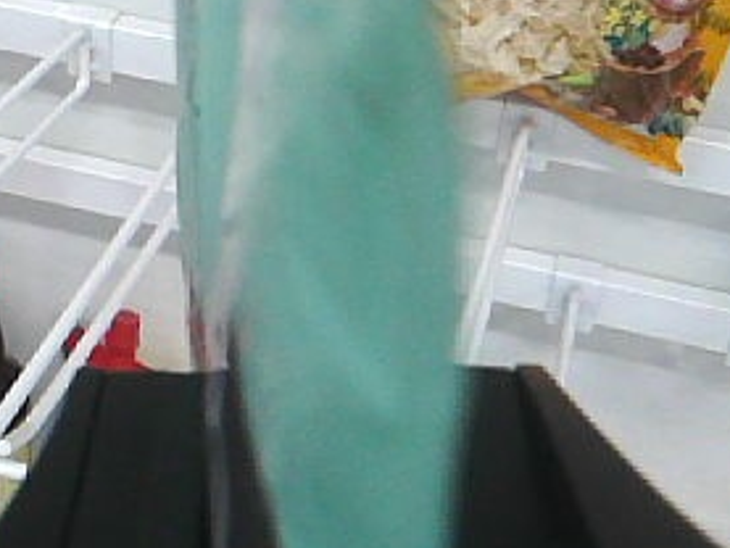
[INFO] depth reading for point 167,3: 67.7 cm
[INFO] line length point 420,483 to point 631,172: 58.1 cm
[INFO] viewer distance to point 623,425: 78.9 cm
